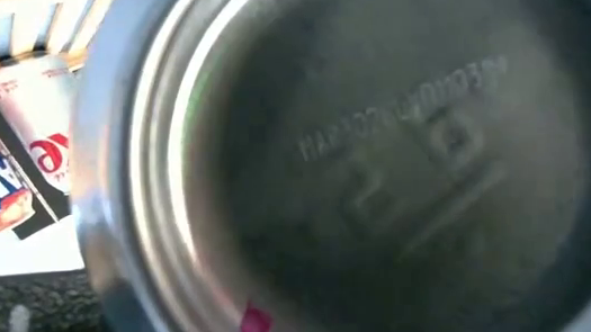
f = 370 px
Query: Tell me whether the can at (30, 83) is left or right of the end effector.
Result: left
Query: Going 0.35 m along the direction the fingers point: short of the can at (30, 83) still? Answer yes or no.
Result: no
